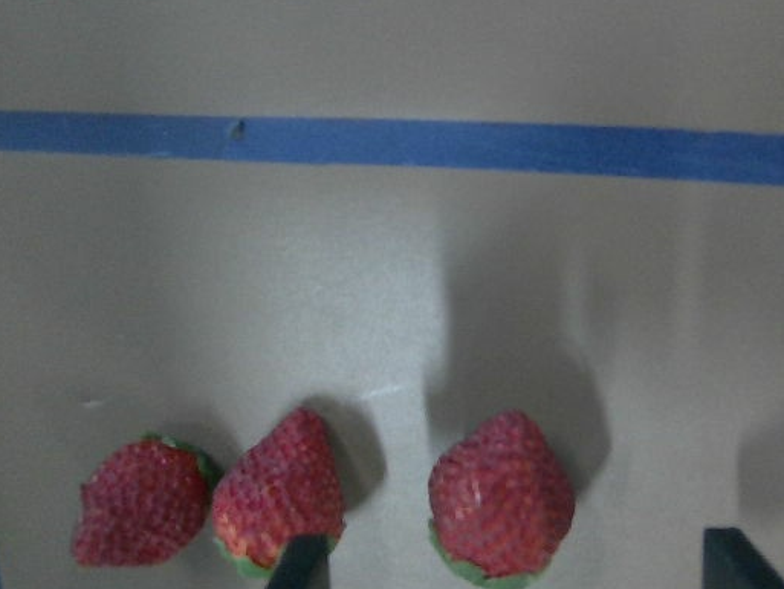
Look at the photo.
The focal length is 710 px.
Up or down, and how much, to bring the fingers in line with the strawberry near (278, 496) in the wrist camera picture? I need it in cm.
Answer:
up: 1.4 cm
Estimate how far the strawberry near (278, 496) sits to the left or right of the gripper tips. I need it in cm.
Answer:
left: 5.3 cm
